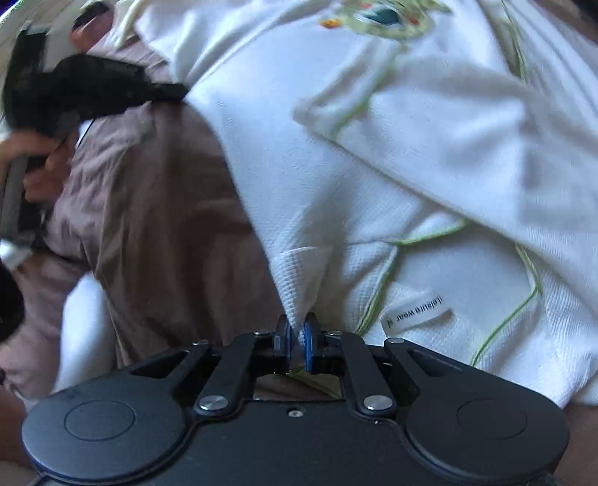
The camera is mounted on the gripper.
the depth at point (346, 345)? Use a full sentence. The z-distance from the camera to point (346, 345) is 8.9 centimeters.
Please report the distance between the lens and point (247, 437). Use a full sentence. Seen from the camera, point (247, 437) lies at a depth of 4.6 centimeters.
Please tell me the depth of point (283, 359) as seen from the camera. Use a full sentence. Along the camera's viewing axis, point (283, 359) is 9.5 centimeters out.
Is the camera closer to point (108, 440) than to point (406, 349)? yes
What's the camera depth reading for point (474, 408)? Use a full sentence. Measured from the camera, point (474, 408) is 4.7 centimeters away.
